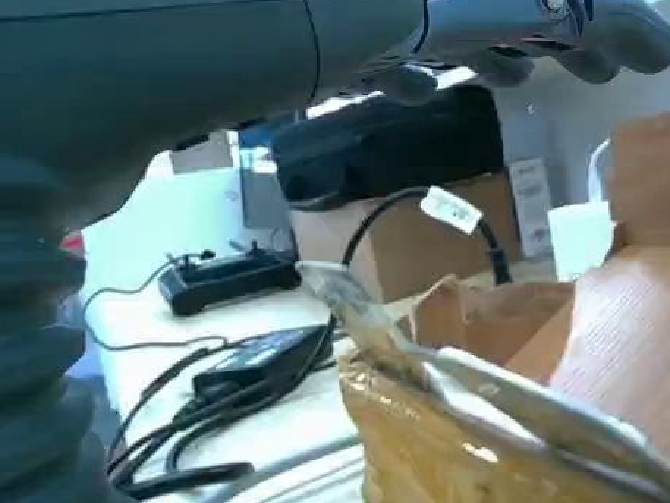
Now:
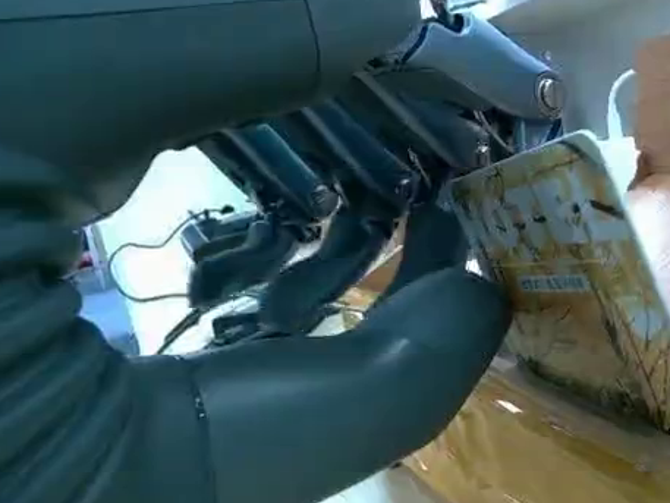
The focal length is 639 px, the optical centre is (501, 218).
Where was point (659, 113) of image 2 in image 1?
[634, 190]
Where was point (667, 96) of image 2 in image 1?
[647, 174]
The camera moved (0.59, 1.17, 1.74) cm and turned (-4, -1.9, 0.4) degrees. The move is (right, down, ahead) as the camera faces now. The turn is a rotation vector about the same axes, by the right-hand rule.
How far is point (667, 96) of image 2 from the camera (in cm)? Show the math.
In image 1: (647, 174)
Lens distortion: small
With the camera's turn undone = (647, 174) rotated by (4, 1.9, -0.4) degrees = (670, 127)
Parallax in y = 127 - 96 = 31 px
Pixels from centre = 127 - 218 = -91 px
Depth = (focal length * move down - pixels from centre * move ahead) / parallax = (639 * 1.17 - (-91) * 1.74) / 31 = (747.63 - (-158.34)) / 31 = 905.97 / 31 = 29.2 cm
